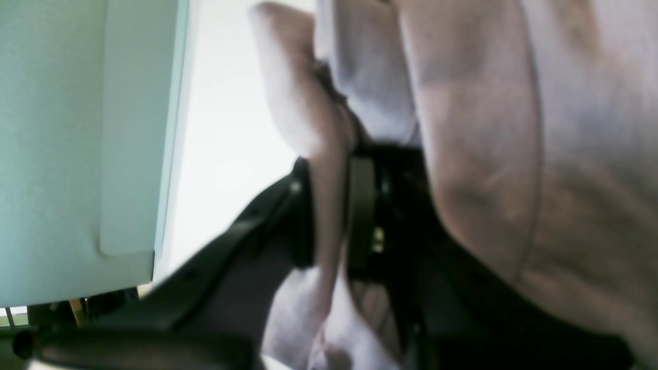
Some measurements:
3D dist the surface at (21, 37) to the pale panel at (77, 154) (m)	0.188
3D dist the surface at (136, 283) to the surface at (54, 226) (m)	0.237
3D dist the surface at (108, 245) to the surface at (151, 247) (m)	0.082
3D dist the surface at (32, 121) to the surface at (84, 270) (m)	0.324
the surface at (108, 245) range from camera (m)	0.600
